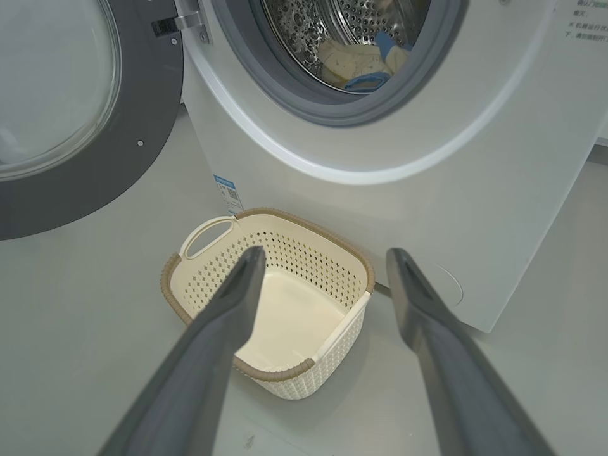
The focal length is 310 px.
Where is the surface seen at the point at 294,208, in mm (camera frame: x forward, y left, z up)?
(508, 16, 32)

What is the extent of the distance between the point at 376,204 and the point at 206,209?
46.6cm

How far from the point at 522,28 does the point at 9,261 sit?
3.107 ft

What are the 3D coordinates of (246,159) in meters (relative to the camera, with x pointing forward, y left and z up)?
(0.498, 0.092, 0.109)

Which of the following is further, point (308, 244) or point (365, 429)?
point (308, 244)

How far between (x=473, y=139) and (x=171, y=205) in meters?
0.680

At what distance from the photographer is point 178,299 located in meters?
0.413

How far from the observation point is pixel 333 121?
37.8 cm

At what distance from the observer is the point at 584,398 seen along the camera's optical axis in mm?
375

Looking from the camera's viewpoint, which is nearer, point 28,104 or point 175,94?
point 28,104

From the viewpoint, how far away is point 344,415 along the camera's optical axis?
39.4 centimetres

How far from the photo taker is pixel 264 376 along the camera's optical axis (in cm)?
31.8

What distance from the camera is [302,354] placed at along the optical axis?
0.444m

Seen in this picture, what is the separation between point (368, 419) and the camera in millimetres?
388

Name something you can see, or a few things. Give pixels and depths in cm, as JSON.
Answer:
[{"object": "clothes", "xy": [361, 64], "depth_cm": 45.0}, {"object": "basket", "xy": [287, 373], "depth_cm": 31.3}]

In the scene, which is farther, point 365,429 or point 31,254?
point 31,254

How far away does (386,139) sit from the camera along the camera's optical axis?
0.353 m

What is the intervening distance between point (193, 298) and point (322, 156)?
0.277m
